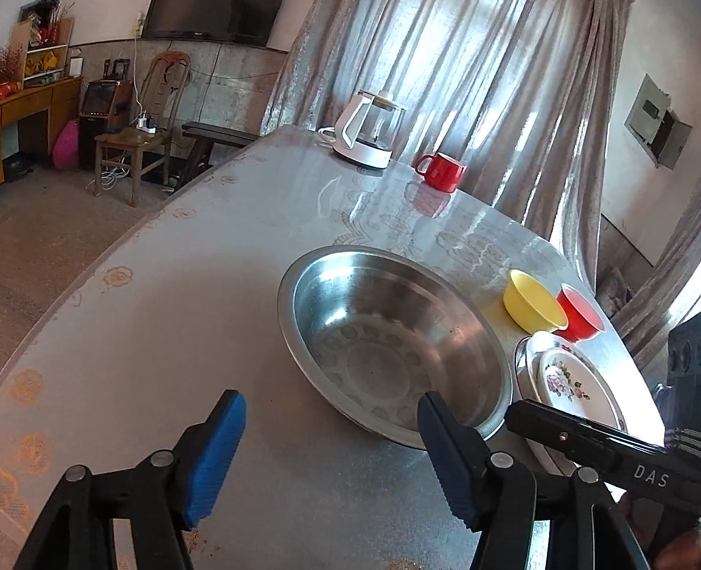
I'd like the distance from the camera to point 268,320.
9.3 in.
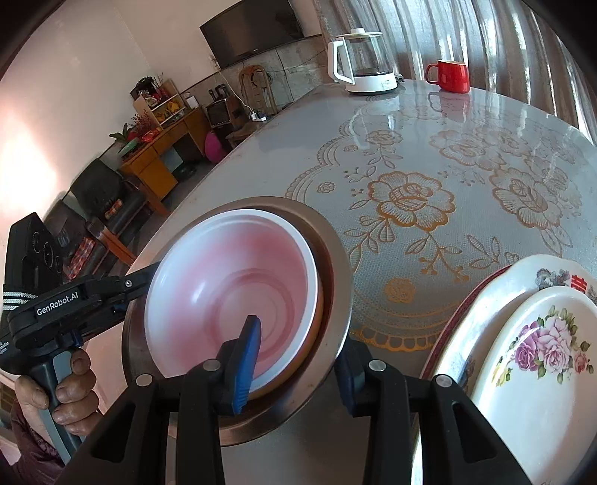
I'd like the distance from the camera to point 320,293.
4.2 in.
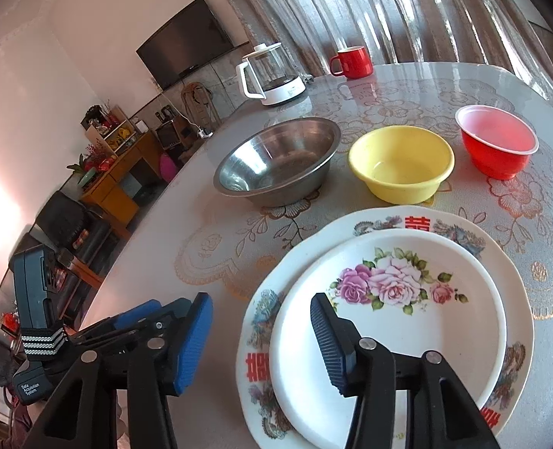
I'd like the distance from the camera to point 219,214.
13.4 in.
